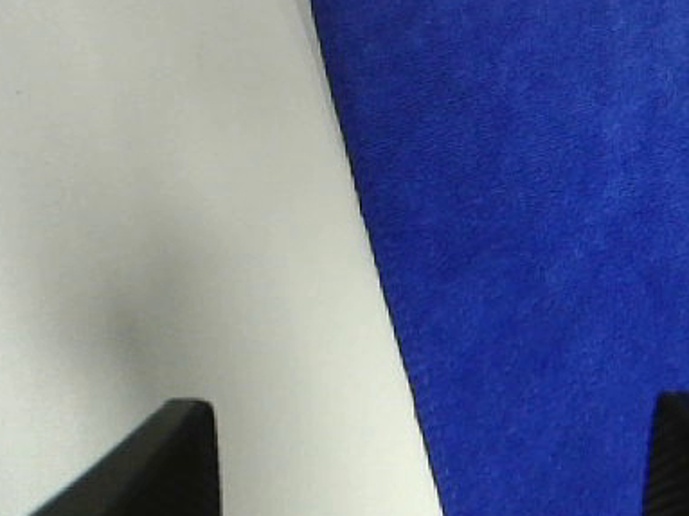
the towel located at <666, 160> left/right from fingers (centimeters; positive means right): 8
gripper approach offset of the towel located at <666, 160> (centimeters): 18
